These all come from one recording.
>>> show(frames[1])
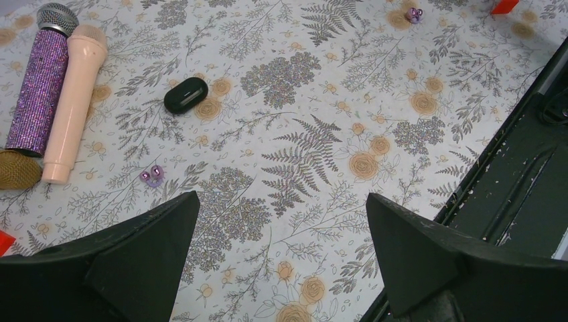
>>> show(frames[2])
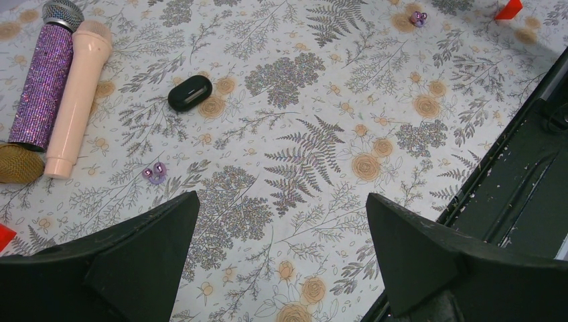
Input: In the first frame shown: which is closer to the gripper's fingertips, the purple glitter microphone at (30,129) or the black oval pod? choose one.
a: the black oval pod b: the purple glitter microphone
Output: a
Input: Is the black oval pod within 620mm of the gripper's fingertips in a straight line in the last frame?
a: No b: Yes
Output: b
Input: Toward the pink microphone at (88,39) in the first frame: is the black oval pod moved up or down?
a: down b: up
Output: b
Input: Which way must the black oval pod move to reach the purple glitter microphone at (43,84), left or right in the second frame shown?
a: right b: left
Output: b
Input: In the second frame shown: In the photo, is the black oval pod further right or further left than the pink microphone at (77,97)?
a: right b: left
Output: a
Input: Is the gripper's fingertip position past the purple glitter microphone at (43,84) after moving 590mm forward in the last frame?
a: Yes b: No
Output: a
